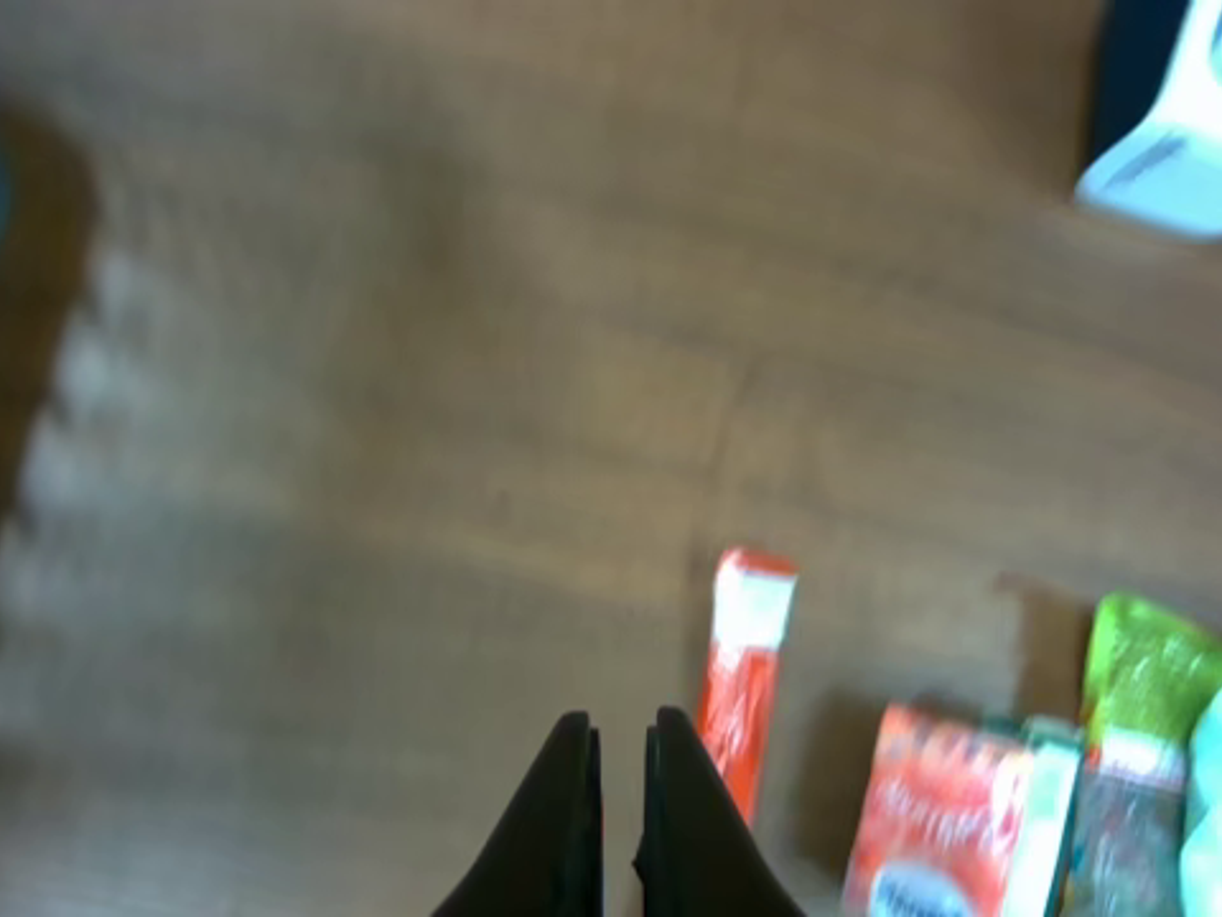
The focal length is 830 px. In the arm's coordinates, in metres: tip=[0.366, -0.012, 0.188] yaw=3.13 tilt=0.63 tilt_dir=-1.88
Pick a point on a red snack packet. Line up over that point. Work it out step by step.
Red snack packet: at (754, 574)
Spot straight below the gripper: (502, 634)
Offset right in the image ~ 0.093 m
Offset up in the image ~ 0.022 m
Image right, in the arm's axes = (cos(yaw), sin(yaw)) = (cos(3.13), sin(3.13)) = (-1.000, 0.012)
Image up, in the arm's axes = (-sin(yaw), cos(yaw)) = (-0.012, -1.000)
Move = offset right * image right + offset up * image up = 0.093 * (-1.000, 0.012) + 0.022 * (-0.012, -1.000) = (-0.093, -0.021) m
New position = tip + move = (0.366, -0.012) + (-0.093, -0.021) = (0.273, -0.033) m
Distance to move = sqrt((-0.093)**2 + (-0.021)**2) = 0.095 m
Lined up already (within 0.02 m)? 0.095 >= 0.02, so no
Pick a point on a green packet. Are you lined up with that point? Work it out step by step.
Green packet: at (1162, 663)
Spot straight below the gripper: (502, 634)
Offset right in the image ~ 0.253 m
Offset up in the image ~ -0.010 m
Image right, in the arm's axes = (cos(yaw), sin(yaw)) = (cos(3.13), sin(3.13)) = (-1.000, 0.012)
Image up, in the arm's axes = (-sin(yaw), cos(yaw)) = (-0.012, -1.000)
Move = offset right * image right + offset up * image up = 0.253 * (-1.000, 0.012) + (-0.010) * (-0.012, -1.000) = (-0.253, 0.013) m
New position = tip + move = (0.366, -0.012) + (-0.253, 0.013) = (0.113, 0.001) m
Distance to move = sqrt((-0.253)**2 + 0.013**2) = 0.253 m
Lined up (within 0.02 m)? 0.253 >= 0.02, so no
